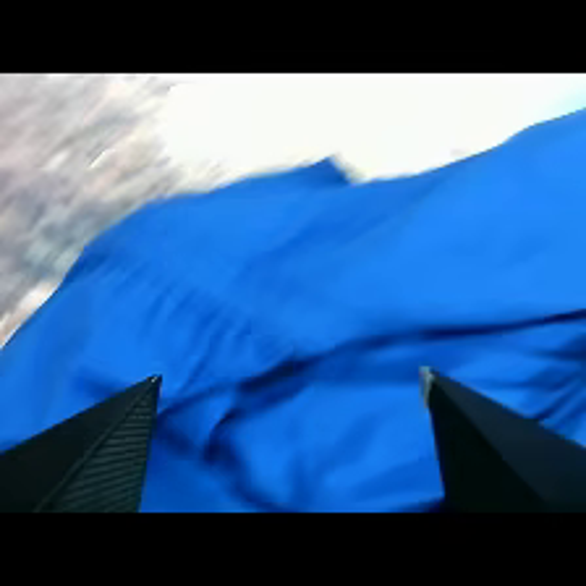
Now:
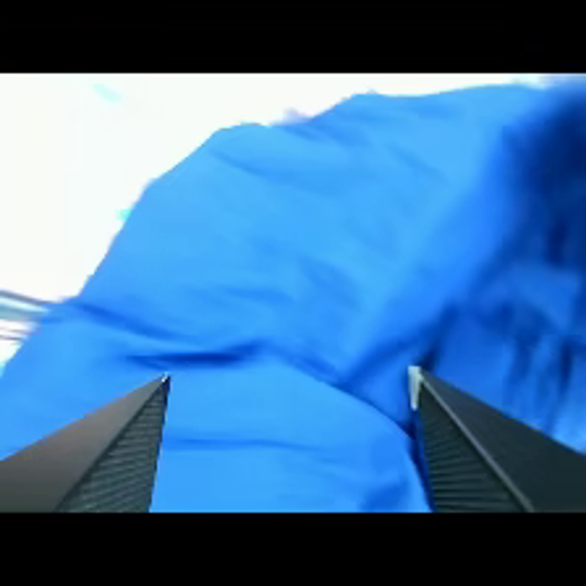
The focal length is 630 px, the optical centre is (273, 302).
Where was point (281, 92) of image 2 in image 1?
[146, 133]
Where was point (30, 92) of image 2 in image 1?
out of view
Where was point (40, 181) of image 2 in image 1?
out of view
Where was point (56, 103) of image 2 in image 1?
out of view
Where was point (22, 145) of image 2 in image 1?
out of view
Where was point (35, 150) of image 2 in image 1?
out of view
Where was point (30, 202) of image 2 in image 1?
out of view
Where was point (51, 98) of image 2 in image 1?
out of view
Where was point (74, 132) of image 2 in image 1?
out of view
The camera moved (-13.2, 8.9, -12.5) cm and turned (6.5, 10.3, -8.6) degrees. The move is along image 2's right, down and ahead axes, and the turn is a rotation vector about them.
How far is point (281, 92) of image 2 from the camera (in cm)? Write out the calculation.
Match in image 1: (146, 133)
Lens distortion: small
Without the rotation = (146, 133) rotated by (-6.5, -10.3, 8.6) degrees = (50, 175)
Parallax in x = 50 - 281 = -231 px
Pixels from centre = 50 - 273 = -223 px
Depth = (focal length · move right - pixels from centre · move ahead) / parallax = (630 · (-13.2) - (-223) · (-12.5)) / (-231) = (-8316 - 2787.5) / (-231) = -11103.5 / (-231) = 48.1 cm
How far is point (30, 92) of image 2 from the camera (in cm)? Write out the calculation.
Match in image 1: out of view, so can't triangulate
Depth ≈ 42.3 cm
